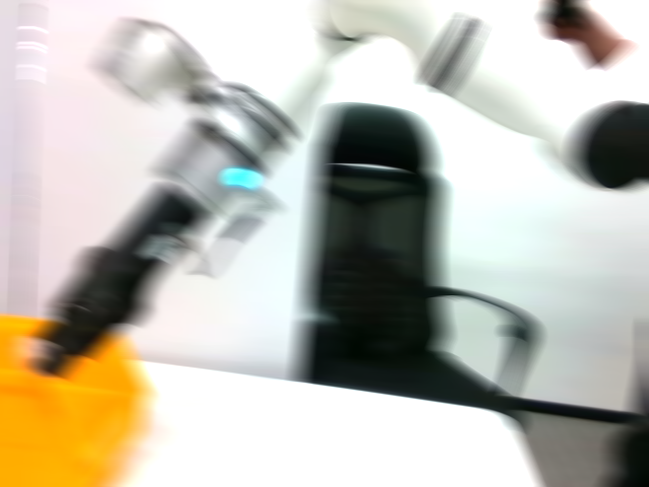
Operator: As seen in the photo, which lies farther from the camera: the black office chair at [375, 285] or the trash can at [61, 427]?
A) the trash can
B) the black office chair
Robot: B)
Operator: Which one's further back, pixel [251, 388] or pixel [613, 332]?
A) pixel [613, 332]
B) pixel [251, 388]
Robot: A)
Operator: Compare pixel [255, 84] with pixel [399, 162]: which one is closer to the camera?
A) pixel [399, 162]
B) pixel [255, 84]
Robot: B)
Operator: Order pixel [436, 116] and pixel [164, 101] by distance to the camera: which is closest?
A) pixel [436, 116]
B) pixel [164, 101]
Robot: B)
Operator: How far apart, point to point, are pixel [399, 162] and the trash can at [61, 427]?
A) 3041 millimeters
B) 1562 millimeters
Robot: B)
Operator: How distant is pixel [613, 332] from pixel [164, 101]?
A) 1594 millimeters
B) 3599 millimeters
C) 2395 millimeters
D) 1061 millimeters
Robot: C)
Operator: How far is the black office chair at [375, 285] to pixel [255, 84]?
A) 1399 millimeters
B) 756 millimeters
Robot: A)
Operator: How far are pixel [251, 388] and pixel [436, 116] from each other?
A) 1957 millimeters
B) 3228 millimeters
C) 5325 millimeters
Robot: A)
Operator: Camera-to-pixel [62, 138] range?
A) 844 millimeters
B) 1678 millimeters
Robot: A)
